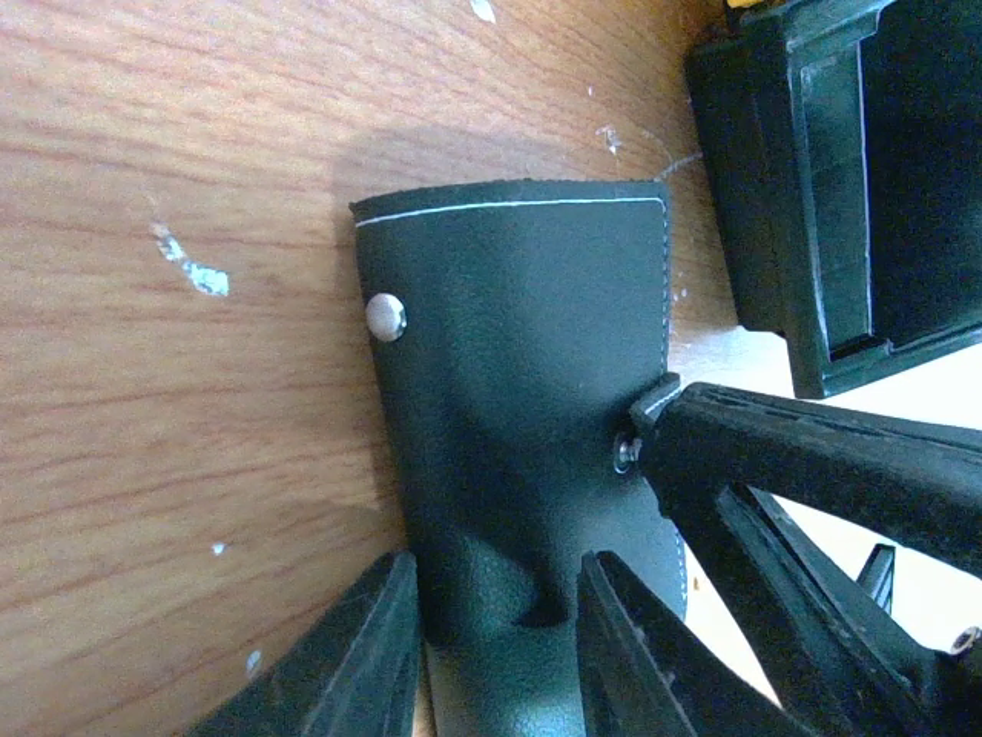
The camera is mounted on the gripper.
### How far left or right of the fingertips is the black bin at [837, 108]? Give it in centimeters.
Right: 8.5 centimeters

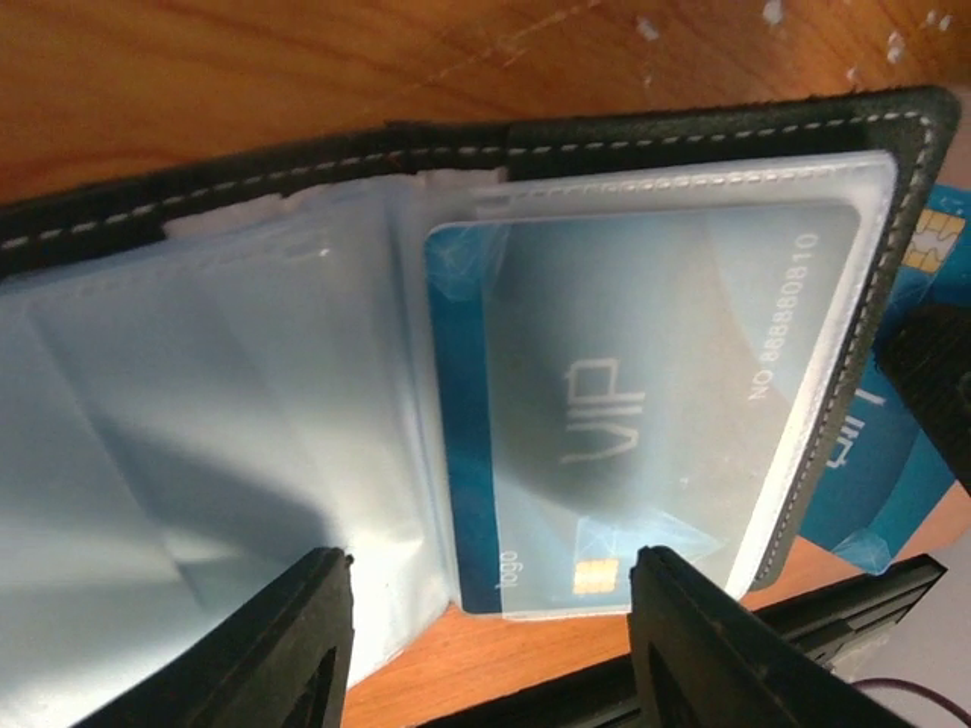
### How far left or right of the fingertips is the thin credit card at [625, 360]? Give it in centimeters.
Right: 1.9 centimeters

